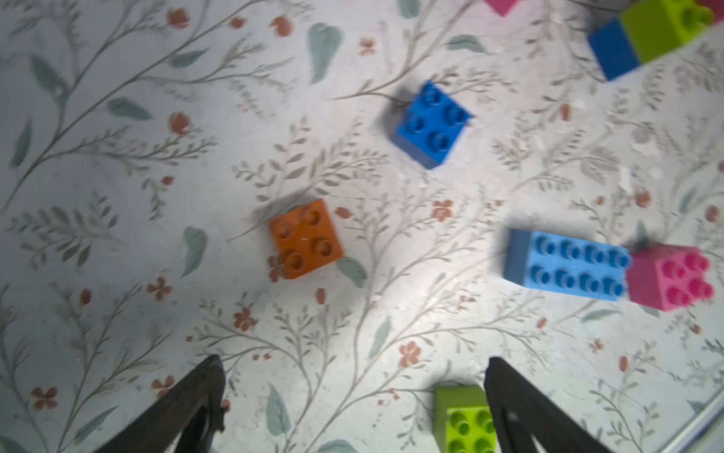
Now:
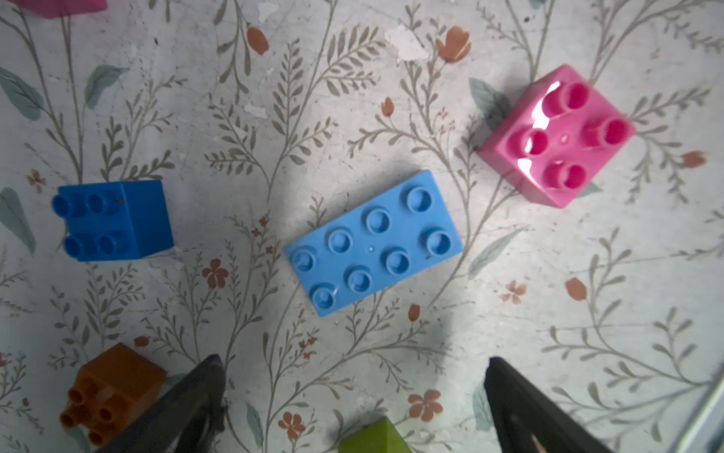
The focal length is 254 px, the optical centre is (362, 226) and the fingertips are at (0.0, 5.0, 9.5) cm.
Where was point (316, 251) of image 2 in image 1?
[551, 247]
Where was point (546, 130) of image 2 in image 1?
[685, 271]
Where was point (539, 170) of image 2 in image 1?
[668, 286]
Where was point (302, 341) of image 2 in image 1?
[463, 296]
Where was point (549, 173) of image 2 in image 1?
[671, 291]
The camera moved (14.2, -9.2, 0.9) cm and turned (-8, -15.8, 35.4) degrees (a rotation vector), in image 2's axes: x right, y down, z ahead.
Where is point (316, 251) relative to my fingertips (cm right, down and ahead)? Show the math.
Match in image 1: (551, 247)
Lens distortion: small
Without the rotation = (551, 247) rotated by (8, 15.8, -35.4) degrees = (652, 35)
Disparity in x = 652 - 316 = 336 px
Pixels from centre = 652 - 362 = 290 px
Depth = (focal length · move right - pixels from centre · move ahead) / disparity = (254 · 14.2 - 290 · 0.9) / 336 = (3606.8 - 261) / 336 = 3345.8 / 336 = 10.0 cm
Right of the camera = (x - centre x) · depth / focal length = (316 - 362) · 10.0 / 254 = -1.8 cm
Down from the camera = (y - centre y) · depth / focal length = (251 - 226) · 10.0 / 254 = 1.0 cm
Offset = (right, down, depth) - fingertips = (-1.8, 1.0, 10.0) - (0.0, 5.0, 9.5) = (-1.8, -4.0, 0.5) cm
Is that point where the fingertips would close? no
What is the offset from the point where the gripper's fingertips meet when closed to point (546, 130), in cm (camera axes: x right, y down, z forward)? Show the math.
Match in image 1: (685, 271)
Lens distortion: small
Without the rotation = (685, 271) rotated by (8, 15.8, -35.4) degrees = (929, -107)
Disparity in x = 929 - 546 = 383 px
Pixels from centre = 929 - 362 = 567 px
Depth = (focal length · move right - pixels from centre · move ahead) / disparity = (254 · 14.2 - 567 · 0.9) / 383 = (3606.8 - 510.3) / 383 = 3096.5 / 383 = 8.1 cm
Right of the camera ≈ 5.9 cm
Down from the camera ≈ -2.9 cm
Offset = (right, down, depth) - fingertips = (5.9, -2.9, 8.1) - (0.0, 5.0, 9.5) = (5.9, -7.9, -1.4) cm
Is that point where the fingertips would close? no
